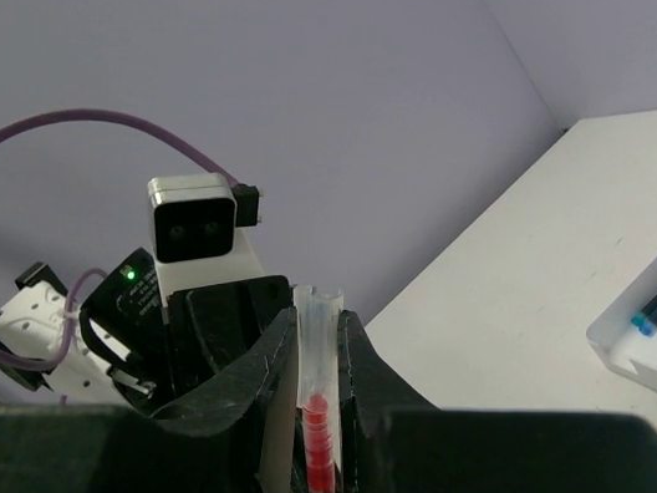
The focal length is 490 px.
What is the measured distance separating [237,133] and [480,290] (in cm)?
42.9

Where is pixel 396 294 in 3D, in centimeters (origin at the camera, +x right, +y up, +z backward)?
(12.1, -8.6, -87.2)

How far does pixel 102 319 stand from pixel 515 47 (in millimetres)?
840

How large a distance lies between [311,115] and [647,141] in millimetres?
493

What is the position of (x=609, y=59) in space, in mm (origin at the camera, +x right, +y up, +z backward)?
(422, 281, -726)

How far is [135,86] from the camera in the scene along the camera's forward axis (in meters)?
0.699

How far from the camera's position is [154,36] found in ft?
2.289

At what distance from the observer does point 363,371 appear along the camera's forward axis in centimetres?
9.5

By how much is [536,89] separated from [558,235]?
381mm

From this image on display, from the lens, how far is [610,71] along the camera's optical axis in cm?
73.9

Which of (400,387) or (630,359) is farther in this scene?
(630,359)

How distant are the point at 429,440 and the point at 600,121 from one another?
92.6 cm

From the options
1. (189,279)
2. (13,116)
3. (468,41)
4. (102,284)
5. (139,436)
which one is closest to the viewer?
(139,436)

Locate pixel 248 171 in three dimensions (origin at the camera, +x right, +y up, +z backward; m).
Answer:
(-0.125, 0.117, -0.766)

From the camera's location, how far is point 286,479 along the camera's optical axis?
10.9 cm

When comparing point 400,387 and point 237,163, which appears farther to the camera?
point 237,163

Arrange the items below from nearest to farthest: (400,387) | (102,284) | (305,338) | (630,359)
(400,387) < (305,338) < (102,284) < (630,359)

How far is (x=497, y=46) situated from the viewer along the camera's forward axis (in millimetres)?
865

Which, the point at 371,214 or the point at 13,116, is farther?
the point at 371,214

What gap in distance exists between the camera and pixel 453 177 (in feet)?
2.869

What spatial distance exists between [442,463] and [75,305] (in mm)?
503

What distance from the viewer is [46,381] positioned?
51.9 cm

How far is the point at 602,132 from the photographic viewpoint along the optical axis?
781 mm
